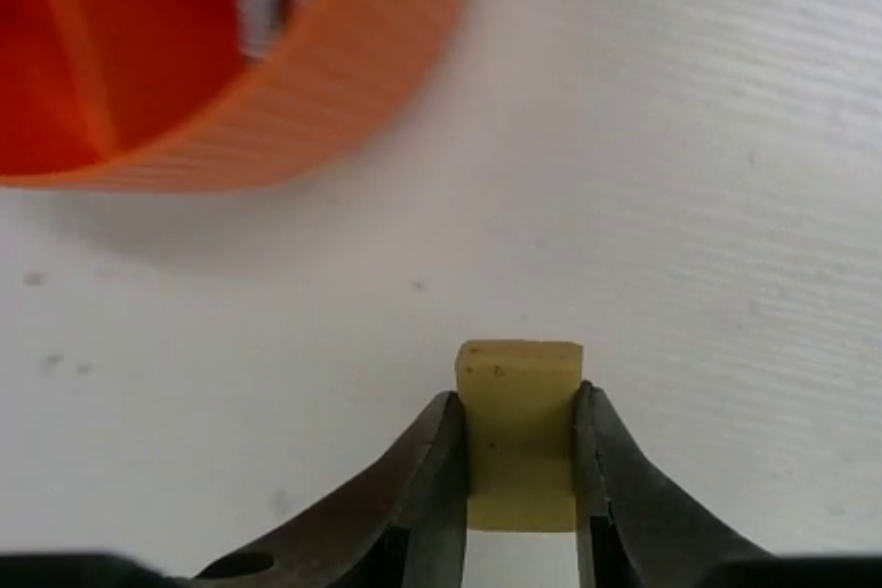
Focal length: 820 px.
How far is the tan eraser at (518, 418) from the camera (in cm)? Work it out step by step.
Real size ≈ 3.4 cm
Endpoints: (518, 340), (518, 531)
Apparent size = 531 - 340 = 191 px
Distance = focal length · real size / apparent size = 820 · 3.4 / 191 = 14.6 cm
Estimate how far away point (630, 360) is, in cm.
23.1
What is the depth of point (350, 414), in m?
0.245
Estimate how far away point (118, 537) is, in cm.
26.0
